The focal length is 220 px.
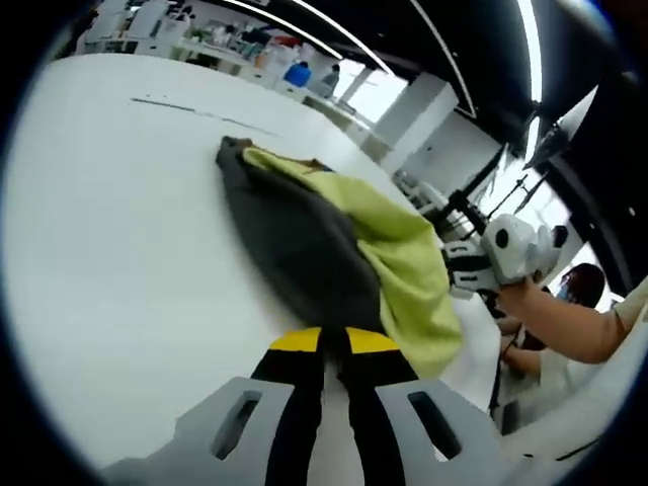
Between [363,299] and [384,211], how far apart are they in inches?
3.59

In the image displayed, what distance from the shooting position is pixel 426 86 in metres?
3.10

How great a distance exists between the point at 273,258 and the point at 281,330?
50 millimetres

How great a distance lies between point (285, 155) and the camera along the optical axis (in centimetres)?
31.1

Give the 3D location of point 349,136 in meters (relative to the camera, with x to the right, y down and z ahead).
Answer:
(0.229, -1.417, 2.726)

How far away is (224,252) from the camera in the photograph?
133 millimetres

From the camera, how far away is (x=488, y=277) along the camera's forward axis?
211mm

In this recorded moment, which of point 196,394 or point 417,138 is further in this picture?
point 417,138

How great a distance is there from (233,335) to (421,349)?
131 mm

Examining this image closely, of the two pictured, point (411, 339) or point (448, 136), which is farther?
point (448, 136)

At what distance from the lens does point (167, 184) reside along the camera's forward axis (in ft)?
0.45

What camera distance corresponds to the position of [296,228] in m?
0.15

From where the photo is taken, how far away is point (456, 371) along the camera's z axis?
0.635ft

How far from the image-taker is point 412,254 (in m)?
0.17

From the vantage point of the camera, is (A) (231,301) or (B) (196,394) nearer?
(B) (196,394)

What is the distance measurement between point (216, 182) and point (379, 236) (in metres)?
0.16

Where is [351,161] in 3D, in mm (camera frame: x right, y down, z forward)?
(49, -202, 536)

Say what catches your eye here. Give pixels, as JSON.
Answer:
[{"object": "worktop", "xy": [111, 263]}]
